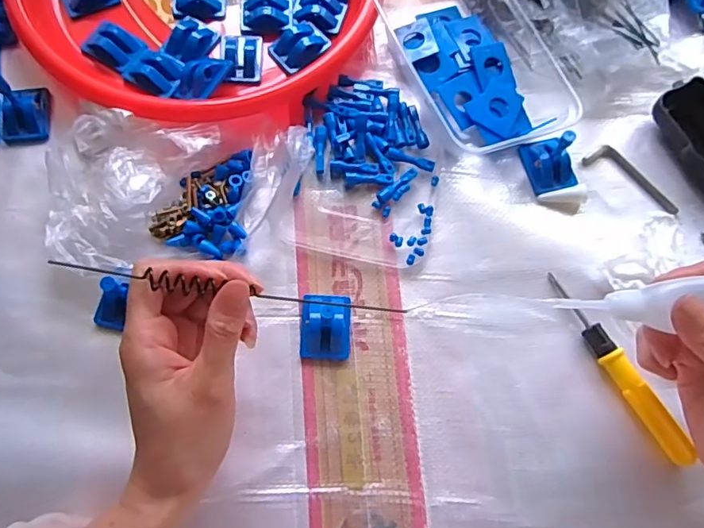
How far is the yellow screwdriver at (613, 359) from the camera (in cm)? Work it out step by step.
Edges: (548, 274), (690, 466)
Physical span across the line of sight ≈ 16.3 cm
Span in pixels = √((690 − 548)² + (466 − 274)²) = 239 px
Focal length ≈ 530 px
Depth = focal length × physical span / span in pixels = 530 × 16.3 / 239 = 36.1 cm
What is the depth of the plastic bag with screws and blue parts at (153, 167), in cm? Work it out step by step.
Edges: (47, 173), (292, 199)
Physical span across the line of sight ≈ 17.8 cm
Span in pixels = √((292 − 47)² + (199 − 173)²) = 246 px
Depth = focal length × physical span / span in pixels = 530 × 17.8 / 246 = 38.3 cm
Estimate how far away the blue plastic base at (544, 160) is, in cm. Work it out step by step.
Edges: (518, 153), (575, 136)
Physical span across the line of sight ≈ 4.5 cm
Span in pixels = √((575 − 518)² + (153 − 136)²) = 59 px
Depth = focal length × physical span / span in pixels = 530 × 4.5 / 59 = 40.4 cm
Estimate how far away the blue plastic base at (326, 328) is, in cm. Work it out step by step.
Edges: (326, 294), (326, 361)
Physical span across the line of sight ≈ 4.6 cm
Span in pixels = 361 − 294 = 67 px
Depth = focal length × physical span / span in pixels = 530 × 4.6 / 67 = 36.4 cm
